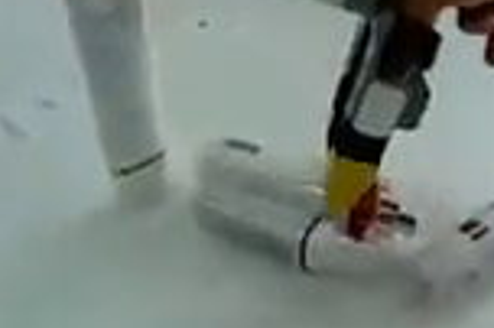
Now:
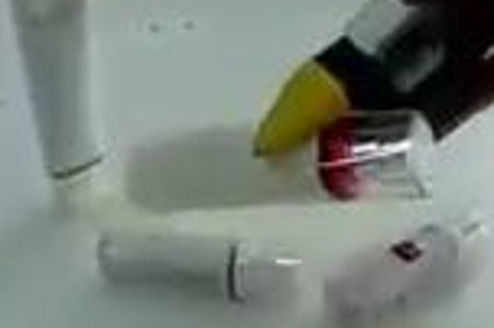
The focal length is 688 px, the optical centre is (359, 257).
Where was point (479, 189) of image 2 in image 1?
out of view
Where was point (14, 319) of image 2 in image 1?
[87, 315]
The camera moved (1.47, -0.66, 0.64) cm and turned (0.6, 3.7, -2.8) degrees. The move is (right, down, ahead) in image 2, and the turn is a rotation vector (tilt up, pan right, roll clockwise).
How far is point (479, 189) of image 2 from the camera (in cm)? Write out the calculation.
Same point in image 1: out of view, so can't triangulate
Estimated depth ≈ 50.4 cm
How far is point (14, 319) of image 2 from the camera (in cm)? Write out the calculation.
Same point in image 1: (87, 315)
Lens distortion: too large to triangulate
Estimated depth ≈ 36.3 cm
